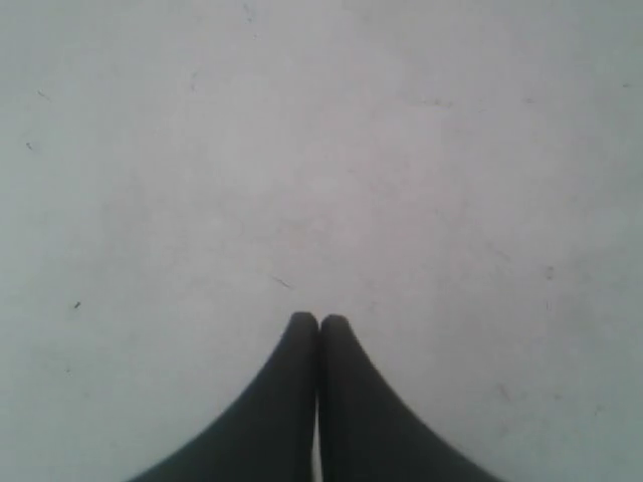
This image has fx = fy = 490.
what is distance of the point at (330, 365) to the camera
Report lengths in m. It's roughly 0.092 m from the lens.
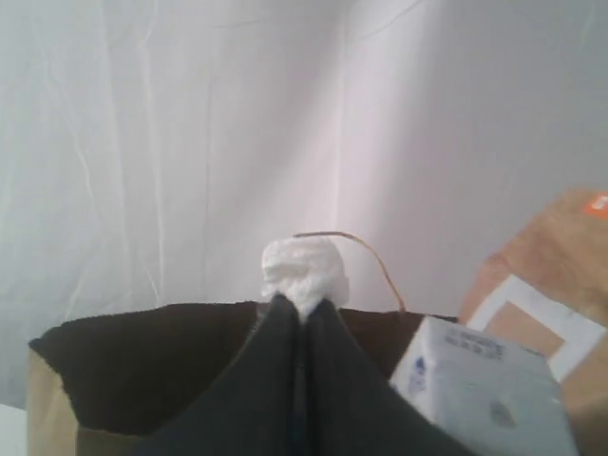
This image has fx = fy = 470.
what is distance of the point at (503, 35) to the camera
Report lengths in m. It's roughly 0.422 m from the lens.
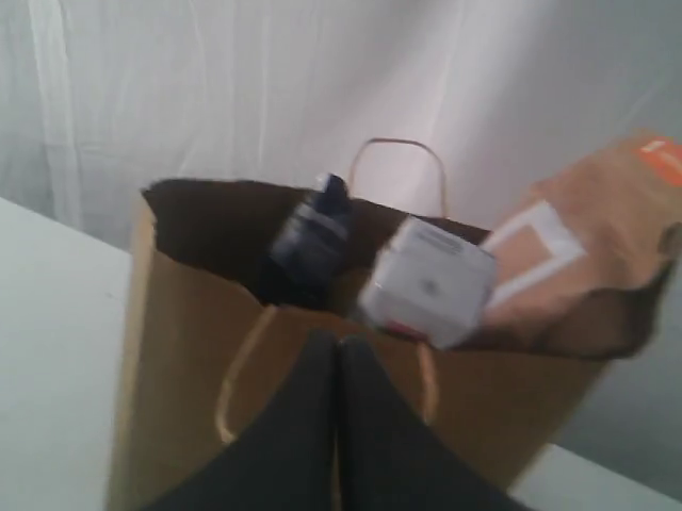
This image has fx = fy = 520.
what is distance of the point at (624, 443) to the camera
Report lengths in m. It's roughly 0.613 m from the lens.
